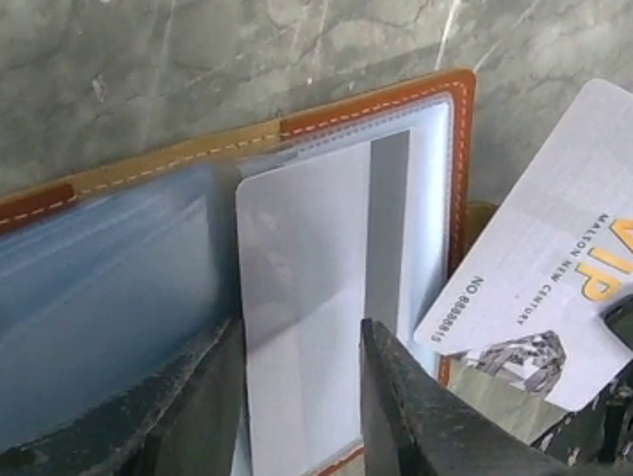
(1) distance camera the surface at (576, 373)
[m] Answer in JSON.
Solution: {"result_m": 0.189}
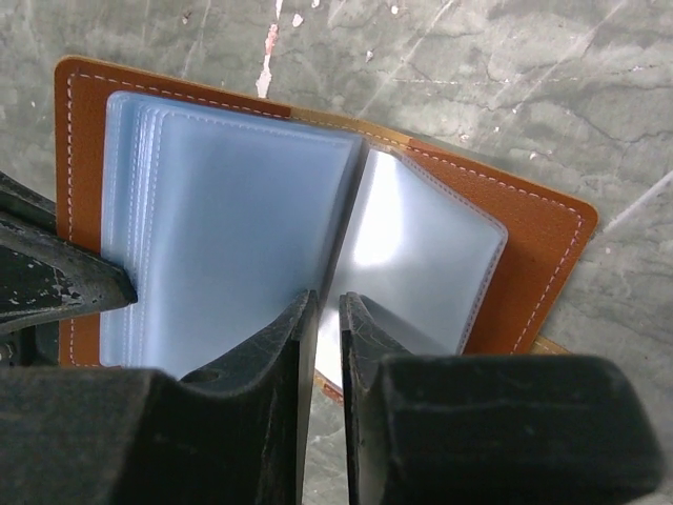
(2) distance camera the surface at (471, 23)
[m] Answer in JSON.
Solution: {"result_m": 0.117}
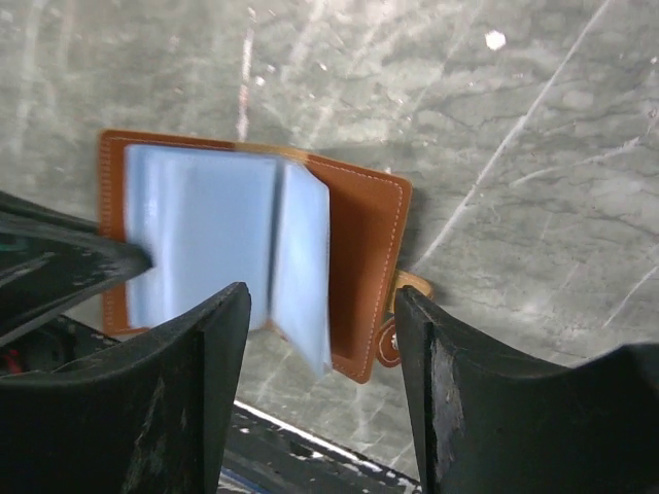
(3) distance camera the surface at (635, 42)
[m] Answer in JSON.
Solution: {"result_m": 0.144}
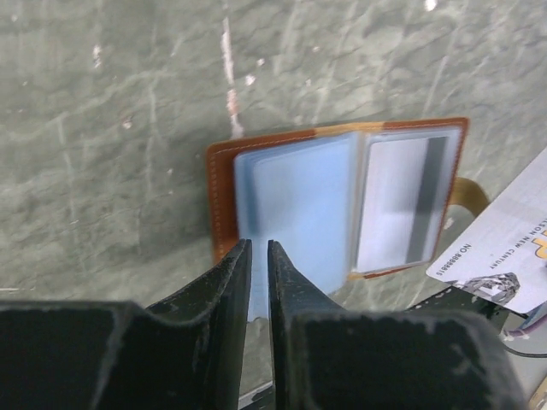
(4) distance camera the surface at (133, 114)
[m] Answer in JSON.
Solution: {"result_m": 0.128}
